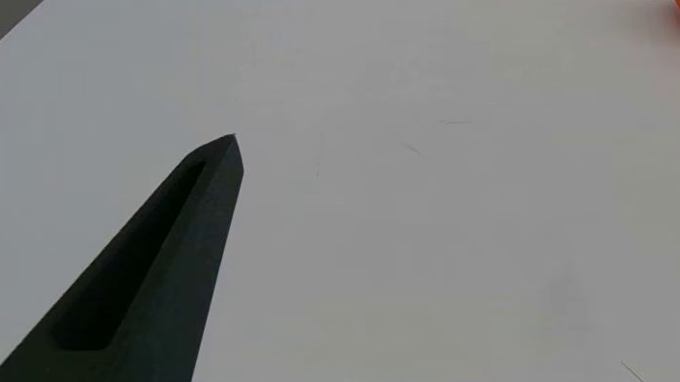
- Is it the spot at pixel 424,329 or the spot at pixel 297,164 that's closer to the camera?
- the spot at pixel 424,329
- Estimate the camera's range to the spot at pixel 10,259.
- approx. 273 millimeters
- Tell me the distance between the spot at pixel 582,302 and the spot at pixel 424,329.
- approx. 64 millimeters
